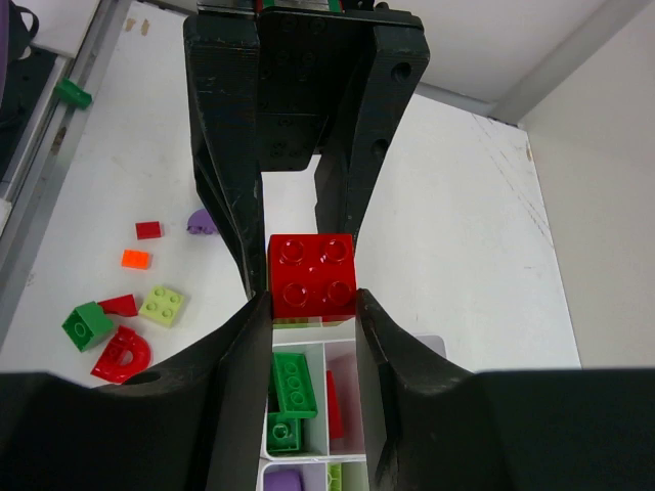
Q: Which object, point 312,183 or point 228,144, has more distance to the camera?
A: point 312,183
Q: is the camera less than 20 cm away from point 33,248
Write 1 for yes and 0 for no.
A: 0
Q: what depth is point 617,169 at
A: 56 cm
Q: In three-dimensional space, how far apart are point 108,114 and point 213,16?
A: 42 cm
Q: does the camera sit more than 9.4 cm from point 213,16
Write 1 for yes and 0 for no.
A: 1
Q: Please report the distance between the lens and point 435,187.
A: 61 cm
